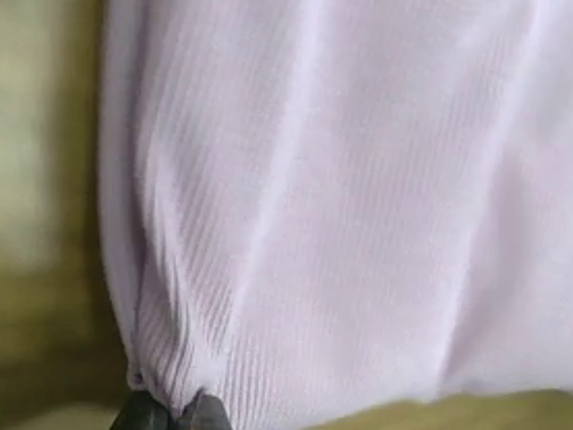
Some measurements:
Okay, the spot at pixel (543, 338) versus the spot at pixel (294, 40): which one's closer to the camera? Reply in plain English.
Of the spot at pixel (543, 338) and the spot at pixel (294, 40), the camera is closer to the spot at pixel (294, 40).
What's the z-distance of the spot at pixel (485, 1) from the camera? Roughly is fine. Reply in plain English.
The photo places the spot at pixel (485, 1) at a depth of 167 millimeters.
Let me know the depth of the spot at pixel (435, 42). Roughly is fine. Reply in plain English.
The spot at pixel (435, 42) has a depth from the camera of 164 millimeters.
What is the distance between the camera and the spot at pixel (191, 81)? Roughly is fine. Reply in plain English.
The z-distance from the camera to the spot at pixel (191, 81) is 133 millimeters.
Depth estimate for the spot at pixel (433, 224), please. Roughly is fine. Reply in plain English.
The camera is separated from the spot at pixel (433, 224) by 178 millimeters.
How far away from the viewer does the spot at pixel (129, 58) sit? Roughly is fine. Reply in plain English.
The scene depth at the spot at pixel (129, 58) is 130 millimeters.
